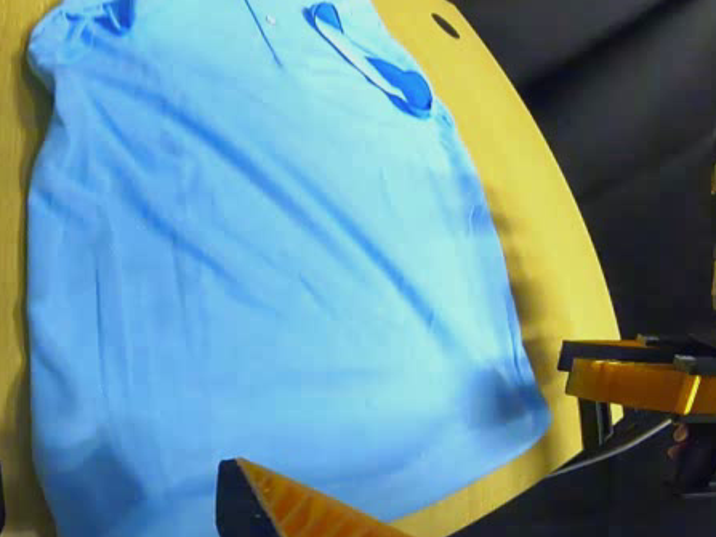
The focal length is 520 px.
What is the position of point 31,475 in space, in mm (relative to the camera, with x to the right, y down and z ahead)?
(-103, 85, 137)

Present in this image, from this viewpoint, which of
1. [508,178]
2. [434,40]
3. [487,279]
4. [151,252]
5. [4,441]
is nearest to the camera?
[4,441]

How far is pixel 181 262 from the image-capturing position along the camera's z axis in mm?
209

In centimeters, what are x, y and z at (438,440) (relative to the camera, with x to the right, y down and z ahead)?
(5.6, 11.0, 28.9)

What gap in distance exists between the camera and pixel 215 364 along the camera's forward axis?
202mm

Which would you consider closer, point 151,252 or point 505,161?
point 151,252

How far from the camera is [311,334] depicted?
246mm

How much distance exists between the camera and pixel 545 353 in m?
0.45

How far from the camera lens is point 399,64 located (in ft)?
1.46

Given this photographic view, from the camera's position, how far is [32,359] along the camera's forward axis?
14.9cm

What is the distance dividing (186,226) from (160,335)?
0.195 ft

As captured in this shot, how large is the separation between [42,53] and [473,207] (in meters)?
0.35

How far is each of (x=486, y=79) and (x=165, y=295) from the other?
66.5cm

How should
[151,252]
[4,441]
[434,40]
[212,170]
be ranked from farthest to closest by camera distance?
[434,40]
[212,170]
[151,252]
[4,441]

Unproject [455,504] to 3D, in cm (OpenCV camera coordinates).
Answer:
(7.8, 16.0, 29.0)

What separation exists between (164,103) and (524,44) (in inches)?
34.09

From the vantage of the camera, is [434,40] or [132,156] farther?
[434,40]

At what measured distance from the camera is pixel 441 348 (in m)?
0.32

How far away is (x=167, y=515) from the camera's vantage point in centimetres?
16.3

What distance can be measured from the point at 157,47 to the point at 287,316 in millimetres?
189

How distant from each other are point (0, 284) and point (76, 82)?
0.12 metres

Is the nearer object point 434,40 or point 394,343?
point 394,343

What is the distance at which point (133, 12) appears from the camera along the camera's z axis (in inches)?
9.64
